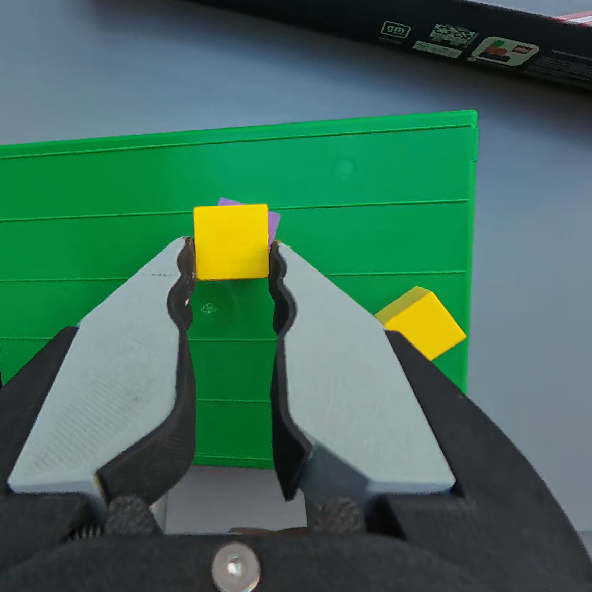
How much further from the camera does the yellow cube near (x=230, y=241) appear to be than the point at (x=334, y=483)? about 2.7 in
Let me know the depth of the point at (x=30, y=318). about 8.6 in
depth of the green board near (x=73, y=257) about 8.4 in
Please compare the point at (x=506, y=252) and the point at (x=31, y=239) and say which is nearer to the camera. the point at (x=31, y=239)
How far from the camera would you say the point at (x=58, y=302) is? about 8.6 in
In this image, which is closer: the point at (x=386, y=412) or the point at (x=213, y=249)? the point at (x=386, y=412)
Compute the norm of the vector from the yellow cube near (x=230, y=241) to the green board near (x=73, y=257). about 5.0 in
